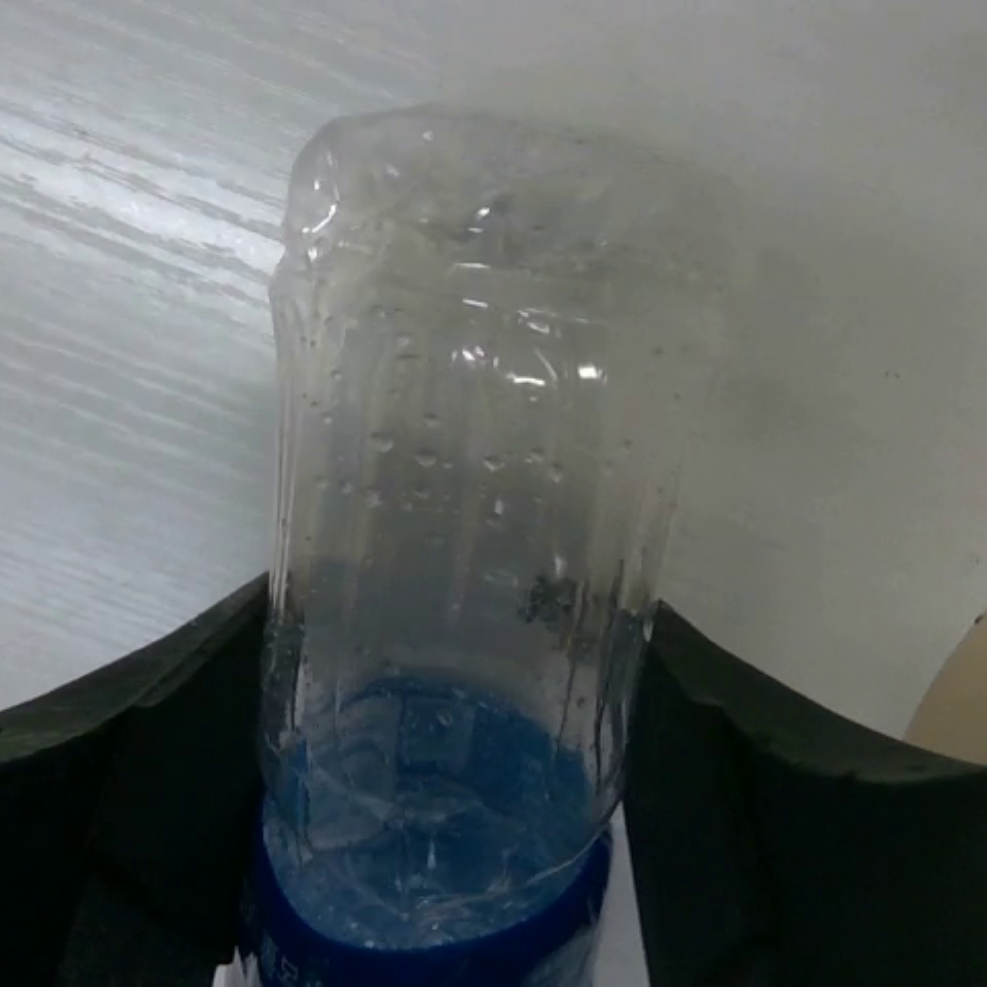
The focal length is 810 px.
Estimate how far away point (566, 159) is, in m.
0.14
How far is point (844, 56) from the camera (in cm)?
13.8
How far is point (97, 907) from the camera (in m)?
0.07
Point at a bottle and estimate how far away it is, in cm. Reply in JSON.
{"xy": [494, 293], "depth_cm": 13.5}
